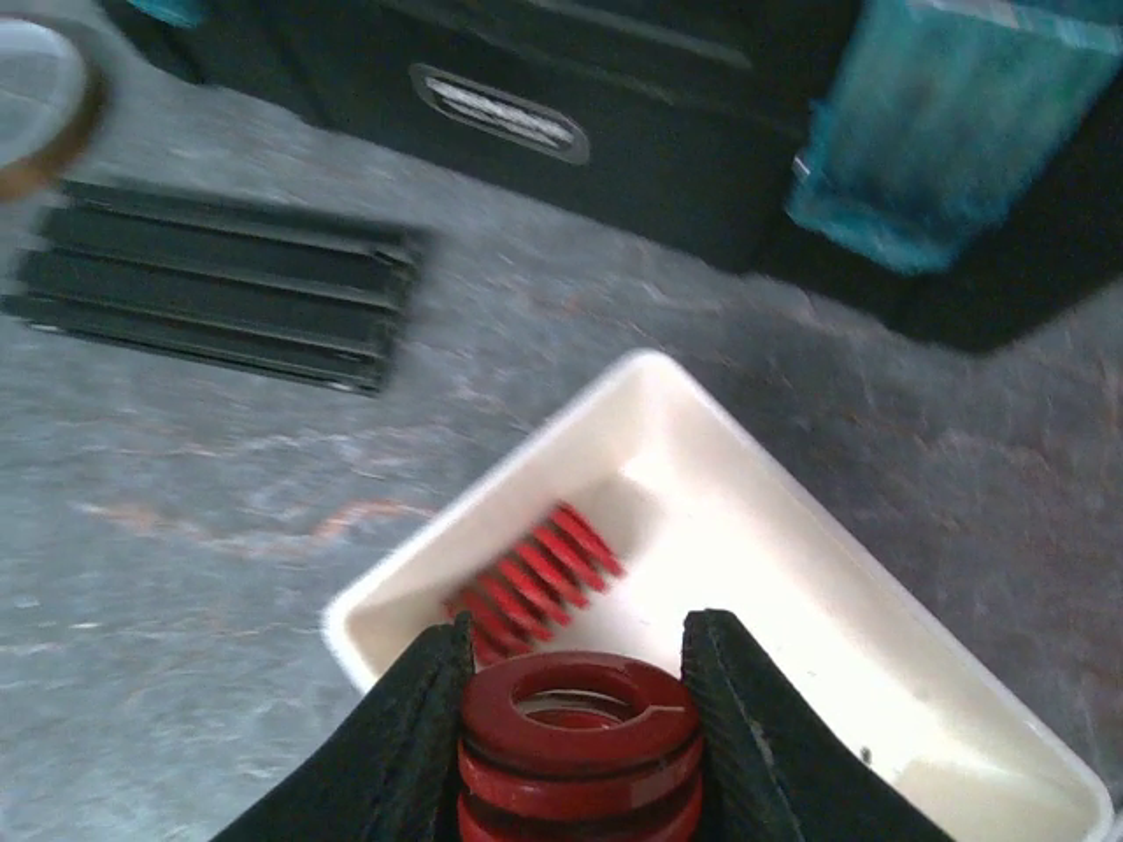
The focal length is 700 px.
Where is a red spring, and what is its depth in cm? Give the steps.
Location: (583, 741)
Edge pixels: (458, 747), (702, 747)
Span in pixels = 702 − 458 = 244 px
True span ≈ 2.7 cm
Depth = focal length × true span / span in pixels = 700 × 2.7 / 244 = 7.7 cm
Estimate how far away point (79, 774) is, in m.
0.23
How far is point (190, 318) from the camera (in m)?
0.26
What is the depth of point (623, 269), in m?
0.27
